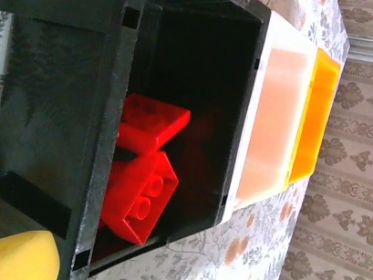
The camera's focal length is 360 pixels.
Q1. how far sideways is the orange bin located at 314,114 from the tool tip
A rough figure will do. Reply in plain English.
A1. Roughly 105 mm to the right.

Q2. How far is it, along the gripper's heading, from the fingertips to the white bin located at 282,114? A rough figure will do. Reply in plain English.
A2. I'd say 229 mm.

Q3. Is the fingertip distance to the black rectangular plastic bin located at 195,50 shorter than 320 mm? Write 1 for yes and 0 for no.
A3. 1

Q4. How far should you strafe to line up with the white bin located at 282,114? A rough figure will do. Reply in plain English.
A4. From here, 50 mm to the right.

